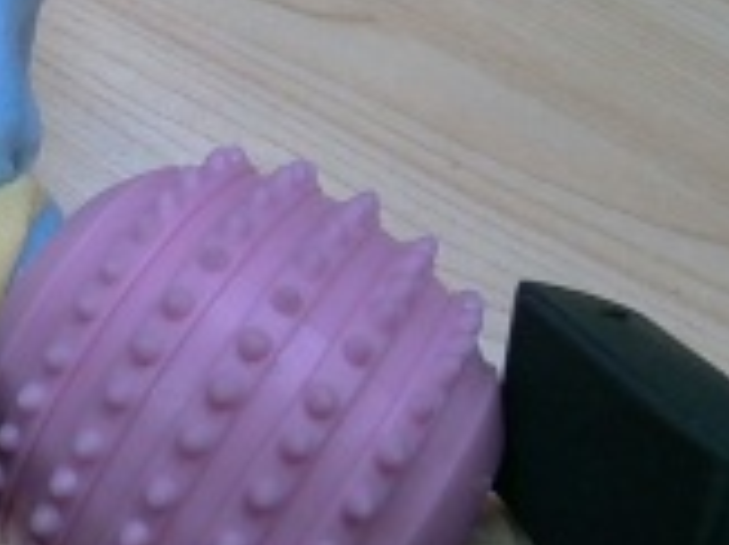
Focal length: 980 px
Q1. Depth reading at the spot at pixel [51, 390] in cm? Format: JSON
A1. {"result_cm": 8.7}

Q2. Depth reading at the ball at [239, 431] in cm? Format: JSON
A2. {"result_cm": 8.6}

Q3. Depth reading at the spot at pixel [556, 457] in cm? Format: JSON
A3. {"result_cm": 9.4}

Q4. Depth reading at the spot at pixel [310, 533] in cm? Format: JSON
A4. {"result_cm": 8.7}

Q5. Depth reading at the spot at pixel [96, 163] in cm? Format: JSON
A5. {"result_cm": 20.8}

Q6. Depth reading at the spot at pixel [445, 310] in cm? Format: JSON
A6. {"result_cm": 9.8}

Q7. how far is the spot at pixel [96, 163] from the spot at pixel [717, 484] in real life
Answer in cm. Format: JSON
A7. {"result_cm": 16.2}

Q8. What's the camera depth reading for the spot at pixel [717, 484] in cm? Format: JSON
A8. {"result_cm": 7.5}

